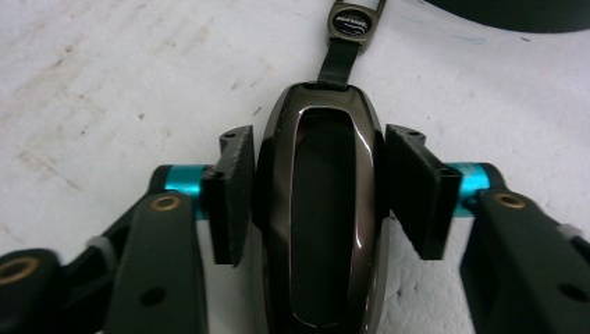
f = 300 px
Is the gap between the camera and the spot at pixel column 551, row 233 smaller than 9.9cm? Yep.
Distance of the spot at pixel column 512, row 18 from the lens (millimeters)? Approx. 127mm.
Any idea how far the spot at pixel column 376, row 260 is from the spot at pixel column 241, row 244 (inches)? Approx. 1.4in.
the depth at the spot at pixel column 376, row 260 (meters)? Approx. 0.081m.
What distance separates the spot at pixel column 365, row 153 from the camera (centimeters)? Approx. 8.7cm.
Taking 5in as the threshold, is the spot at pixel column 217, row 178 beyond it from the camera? Nope.
